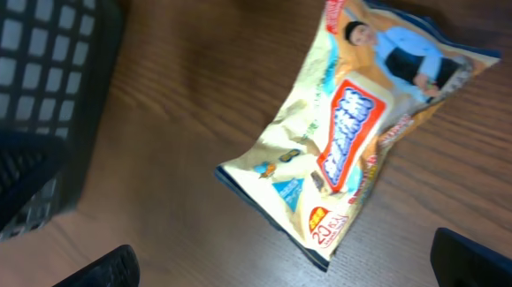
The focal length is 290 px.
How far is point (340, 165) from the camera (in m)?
0.222
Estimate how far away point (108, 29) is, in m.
0.360
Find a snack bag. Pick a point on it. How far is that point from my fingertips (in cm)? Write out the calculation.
Where the fingertips would meet: at (275, 263), depth ~ 9.5 cm
Snack bag: at (383, 70), depth ~ 19.3 cm
Forward = object depth - fingertip depth = 19.3 - 9.5 = 9.8 cm
Right of the fingertips ~ 7.3 cm
Down from the fingertips ~ -9.4 cm
Total distance = sqrt(forward**2 + right**2 + down**2) = sqrt(9.8**2 + 7.3**2 + (-9.4)**2) = 15.4 cm
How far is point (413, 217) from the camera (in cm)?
24.4
